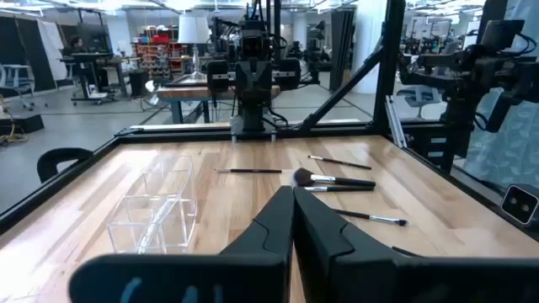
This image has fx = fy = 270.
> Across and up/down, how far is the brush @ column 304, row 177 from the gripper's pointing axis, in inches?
It's 2.0 inches to the right and 6.2 inches down in the gripper's frame.
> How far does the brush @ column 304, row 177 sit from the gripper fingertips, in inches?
It's 15.9 inches.
